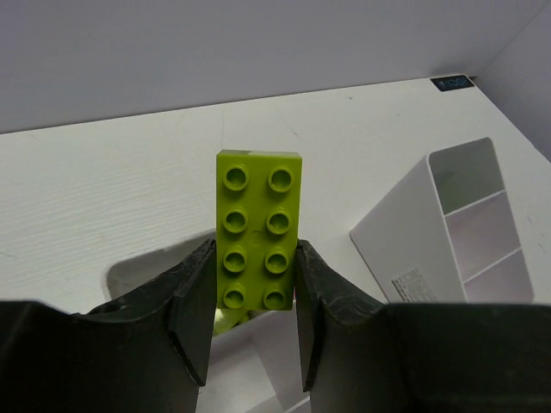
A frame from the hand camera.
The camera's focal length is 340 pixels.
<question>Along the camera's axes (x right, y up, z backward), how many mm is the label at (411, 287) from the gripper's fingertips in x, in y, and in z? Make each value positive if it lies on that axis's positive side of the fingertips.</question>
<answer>(137, -55, -161)</answer>
